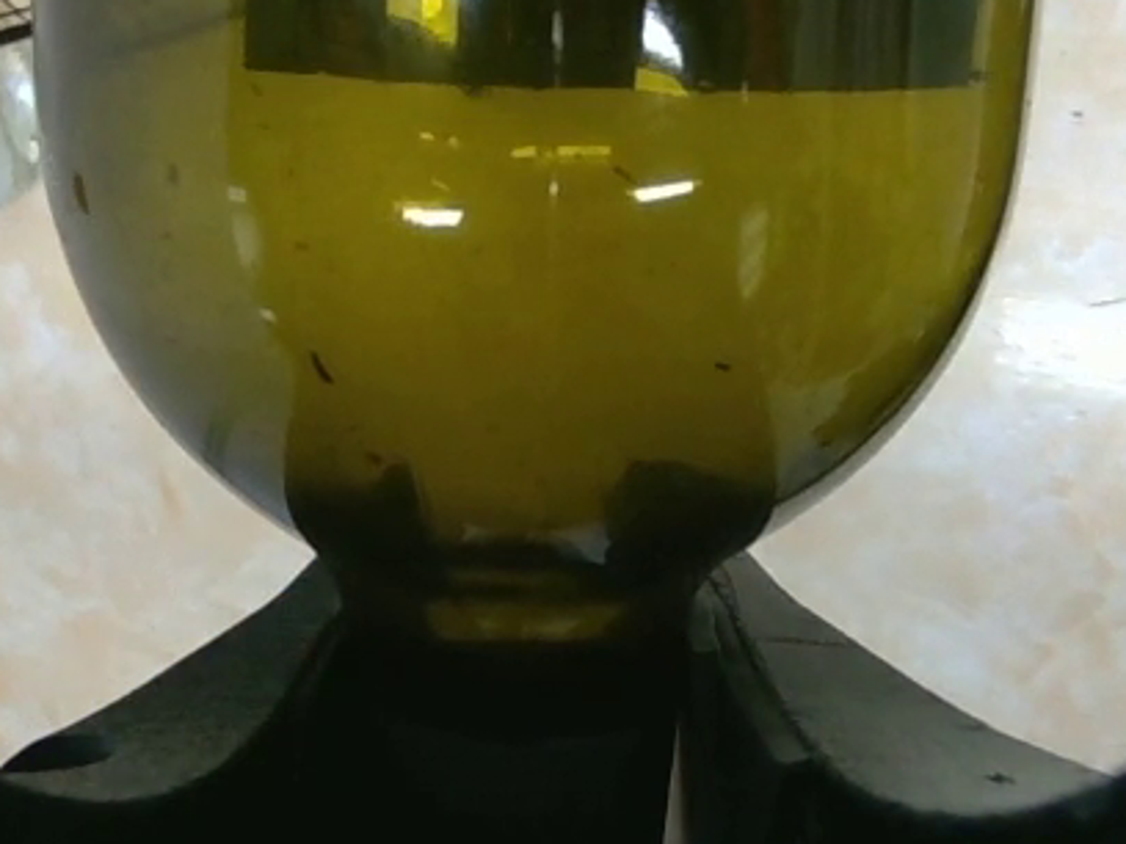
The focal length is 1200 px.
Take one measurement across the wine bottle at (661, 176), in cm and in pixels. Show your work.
True size ≈ 7.6 cm
Edge pixels: (48, 176), (1008, 176)
Apparent size = 1008 - 48 = 960 px
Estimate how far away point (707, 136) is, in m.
0.08
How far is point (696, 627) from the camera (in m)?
0.11
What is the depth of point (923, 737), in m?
0.08
